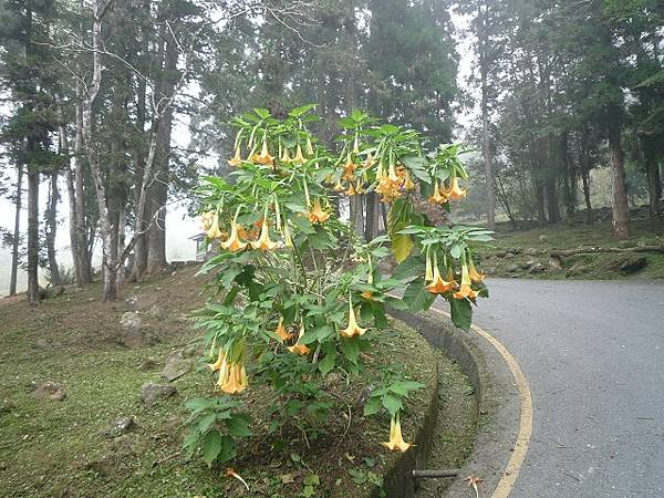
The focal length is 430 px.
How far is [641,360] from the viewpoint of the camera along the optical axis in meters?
4.63

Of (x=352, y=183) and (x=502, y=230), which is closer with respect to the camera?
(x=352, y=183)

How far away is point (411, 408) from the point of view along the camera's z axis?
3.49 m

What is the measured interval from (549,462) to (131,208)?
1767 cm

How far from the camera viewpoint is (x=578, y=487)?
271cm

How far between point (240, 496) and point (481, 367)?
10.3 feet

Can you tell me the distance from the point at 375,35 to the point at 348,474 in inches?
791

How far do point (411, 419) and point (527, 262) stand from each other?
1095 cm

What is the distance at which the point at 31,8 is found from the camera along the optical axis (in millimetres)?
9633

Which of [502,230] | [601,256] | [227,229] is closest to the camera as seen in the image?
[227,229]

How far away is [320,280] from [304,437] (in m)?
1.06

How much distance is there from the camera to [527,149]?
925 inches

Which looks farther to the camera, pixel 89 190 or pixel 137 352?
pixel 89 190

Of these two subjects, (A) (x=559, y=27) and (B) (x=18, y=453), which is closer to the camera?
(B) (x=18, y=453)

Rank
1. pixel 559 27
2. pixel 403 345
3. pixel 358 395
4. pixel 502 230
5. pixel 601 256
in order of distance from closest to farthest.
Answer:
pixel 358 395
pixel 403 345
pixel 601 256
pixel 559 27
pixel 502 230

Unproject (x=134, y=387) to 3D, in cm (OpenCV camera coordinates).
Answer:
(-194, 136, 424)

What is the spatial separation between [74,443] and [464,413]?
11.0ft

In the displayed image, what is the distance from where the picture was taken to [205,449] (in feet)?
7.82

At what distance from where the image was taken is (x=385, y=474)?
2.66m

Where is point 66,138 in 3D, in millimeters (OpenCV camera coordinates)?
(-9178, -3813, 14953)

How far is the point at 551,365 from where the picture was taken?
4.68 m

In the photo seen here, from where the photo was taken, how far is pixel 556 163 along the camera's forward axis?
21391mm

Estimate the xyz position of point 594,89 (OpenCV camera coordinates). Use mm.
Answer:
(8821, -5367, 14492)
